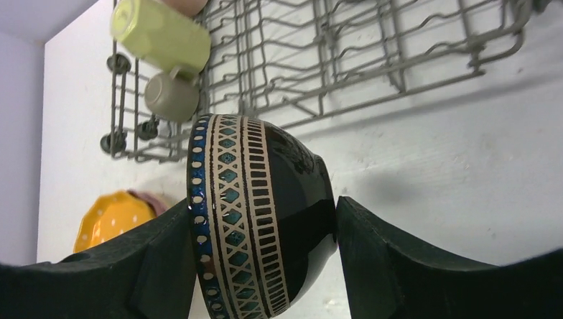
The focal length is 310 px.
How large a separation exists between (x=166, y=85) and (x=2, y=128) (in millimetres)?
544

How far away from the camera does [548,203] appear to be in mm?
241

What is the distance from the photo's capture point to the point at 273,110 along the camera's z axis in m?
0.387

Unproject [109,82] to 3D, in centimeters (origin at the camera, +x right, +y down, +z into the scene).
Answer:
(-33.6, -15.1, 59.9)

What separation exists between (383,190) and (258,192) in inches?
8.80

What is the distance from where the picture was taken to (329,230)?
134 millimetres

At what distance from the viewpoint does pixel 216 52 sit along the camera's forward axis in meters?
0.452

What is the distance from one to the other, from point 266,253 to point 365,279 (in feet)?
0.115

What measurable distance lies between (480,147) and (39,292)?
307 millimetres

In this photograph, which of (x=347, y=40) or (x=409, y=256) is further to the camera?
(x=347, y=40)

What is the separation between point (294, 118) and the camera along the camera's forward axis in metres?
0.371

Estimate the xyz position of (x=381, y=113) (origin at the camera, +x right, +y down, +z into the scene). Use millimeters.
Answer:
(101, -46, 317)

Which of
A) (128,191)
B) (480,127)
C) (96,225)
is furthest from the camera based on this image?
(96,225)

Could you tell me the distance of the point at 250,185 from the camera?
11.2cm

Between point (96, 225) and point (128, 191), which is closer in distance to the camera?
point (128, 191)

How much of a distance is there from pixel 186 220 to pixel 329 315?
0.262m

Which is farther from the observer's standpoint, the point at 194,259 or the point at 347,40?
the point at 347,40

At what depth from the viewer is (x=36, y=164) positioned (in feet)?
2.358

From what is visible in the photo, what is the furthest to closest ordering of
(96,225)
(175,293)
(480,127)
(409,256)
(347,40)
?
(96,225), (347,40), (480,127), (175,293), (409,256)

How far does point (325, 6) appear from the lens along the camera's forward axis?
1.195 feet

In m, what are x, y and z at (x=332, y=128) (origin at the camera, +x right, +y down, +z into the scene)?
(0.055, -0.034, 0.344)

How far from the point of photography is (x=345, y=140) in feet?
1.096

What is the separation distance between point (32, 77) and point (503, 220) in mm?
971
